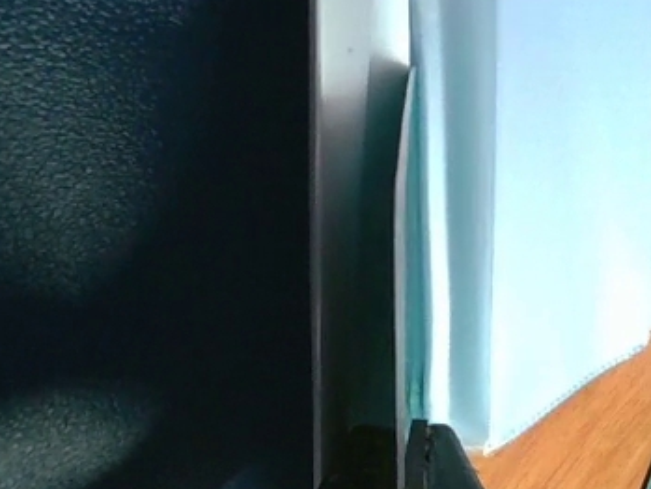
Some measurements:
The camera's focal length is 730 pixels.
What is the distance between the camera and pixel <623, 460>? I'd say 223 millimetres.
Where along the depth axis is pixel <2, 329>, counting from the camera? About 72 millimetres from the camera.
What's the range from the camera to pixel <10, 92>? The depth is 67 millimetres.
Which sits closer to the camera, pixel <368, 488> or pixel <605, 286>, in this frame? It looks like pixel <368, 488> is nearer.
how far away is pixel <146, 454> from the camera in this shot Its depth is about 88 millimetres.
